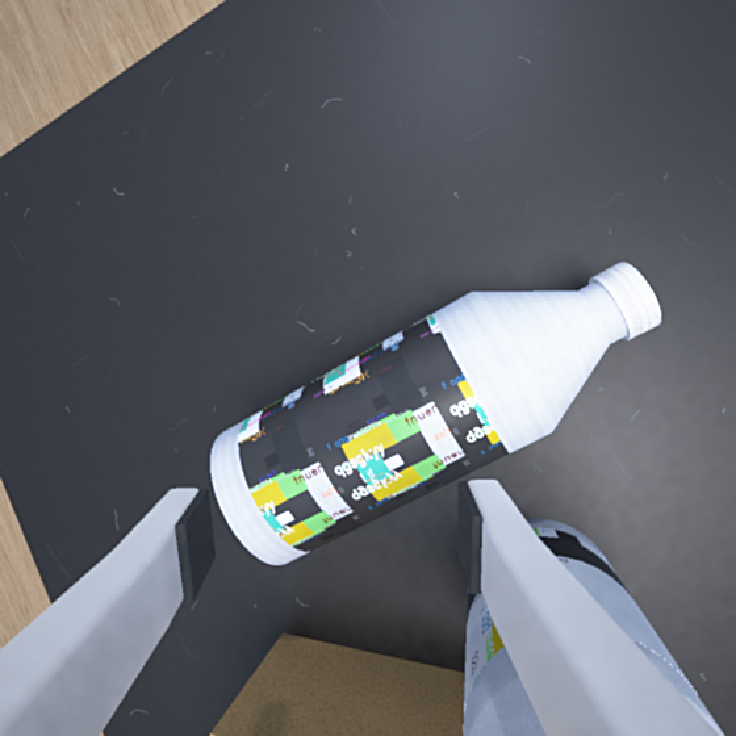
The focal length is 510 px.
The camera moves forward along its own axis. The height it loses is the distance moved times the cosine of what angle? 12 deg
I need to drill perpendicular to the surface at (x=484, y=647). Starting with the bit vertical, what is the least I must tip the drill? 90 deg
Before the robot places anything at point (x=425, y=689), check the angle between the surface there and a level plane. 90 deg
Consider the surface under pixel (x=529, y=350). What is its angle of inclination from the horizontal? 29 deg
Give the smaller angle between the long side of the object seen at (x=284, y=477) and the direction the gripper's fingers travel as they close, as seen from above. 27 deg
